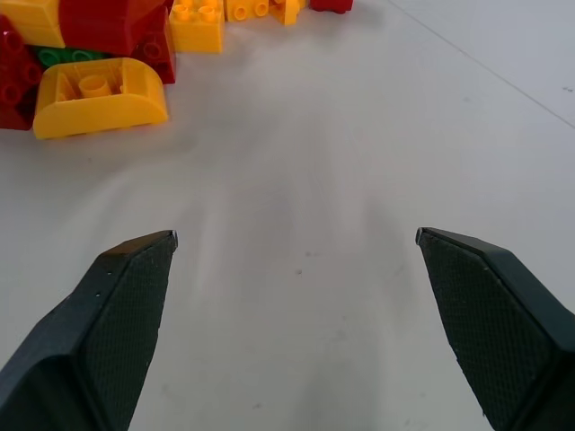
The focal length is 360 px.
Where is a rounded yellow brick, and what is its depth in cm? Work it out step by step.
Location: (100, 100)
Edges: (91, 60), (102, 131)
Size in pixels = sqrt((102 - 91)^2 + (131 - 60)^2) = 72 px
Real size ≈ 3.1 cm
Distance = focal length * real size / size in pixels = 360 * 3.1 / 72 = 15.5 cm
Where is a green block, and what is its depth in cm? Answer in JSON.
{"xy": [66, 55], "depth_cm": 16.0}
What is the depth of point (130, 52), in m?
0.157
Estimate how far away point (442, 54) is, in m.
0.241
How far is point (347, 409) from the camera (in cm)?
11.7
